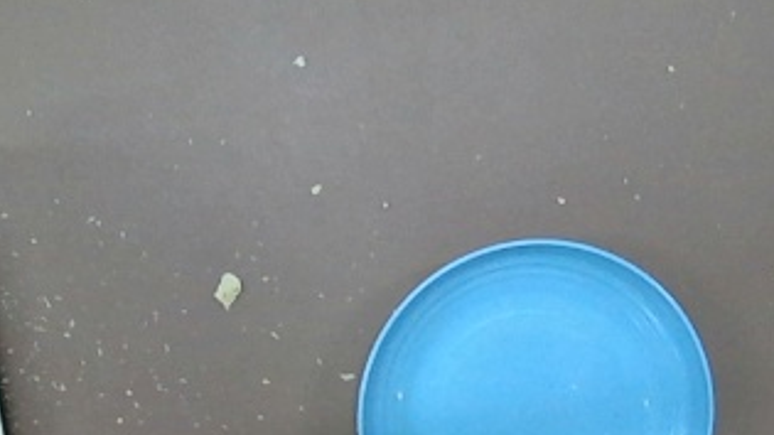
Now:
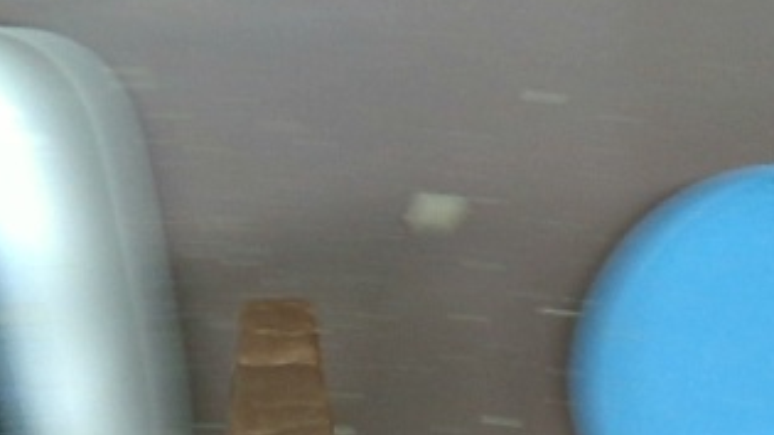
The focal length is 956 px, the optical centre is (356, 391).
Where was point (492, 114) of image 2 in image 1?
[273, 206]
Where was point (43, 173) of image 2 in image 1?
out of view
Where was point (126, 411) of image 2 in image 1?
out of view
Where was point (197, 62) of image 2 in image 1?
[25, 171]
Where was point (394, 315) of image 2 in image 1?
[199, 379]
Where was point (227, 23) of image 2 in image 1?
[48, 140]
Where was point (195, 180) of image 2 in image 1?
[27, 266]
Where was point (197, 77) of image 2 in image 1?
[26, 183]
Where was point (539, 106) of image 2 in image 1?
[314, 198]
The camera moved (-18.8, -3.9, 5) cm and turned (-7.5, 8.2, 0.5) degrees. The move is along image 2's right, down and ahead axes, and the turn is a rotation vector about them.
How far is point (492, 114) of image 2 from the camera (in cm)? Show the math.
Same point in image 1: (273, 206)
Lens distortion: small
Corrected for the turn = (273, 206) rotated by (7.5, -8.2, -0.5) degrees = (124, 67)
Shift in x = 124 - 492 = -368 px
Pixels from centre = 124 - 356 = -232 px
Depth = (focal length · move right - pixels from centre · move ahead) / shift = (956 · (-18.8) - (-232) · 5) / (-368) = (-17972.8 - (-1160)) / (-368) = -16812.8 / (-368) = 45.7 cm
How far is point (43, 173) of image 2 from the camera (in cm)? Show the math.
Same point in image 1: out of view, so can't triangulate
Estimated depth ≈ 28.8 cm
